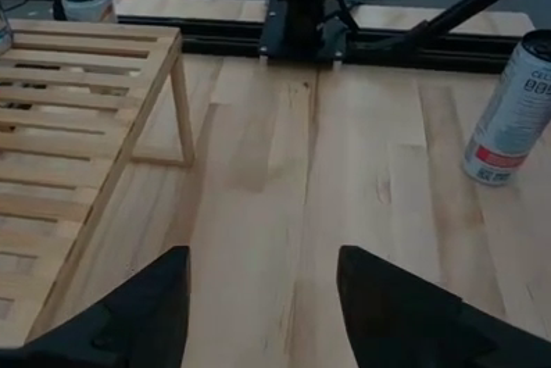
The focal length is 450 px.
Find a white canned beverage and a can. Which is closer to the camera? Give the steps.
White canned beverage: at (89, 7), depth ≈ 49.7 cm
Can: at (546, 64), depth ≈ 38.0 cm
Comparison: 38.0 < 49.7
Answer: can
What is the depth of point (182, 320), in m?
0.10
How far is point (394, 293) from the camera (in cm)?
7.8
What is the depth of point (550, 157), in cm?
51.7
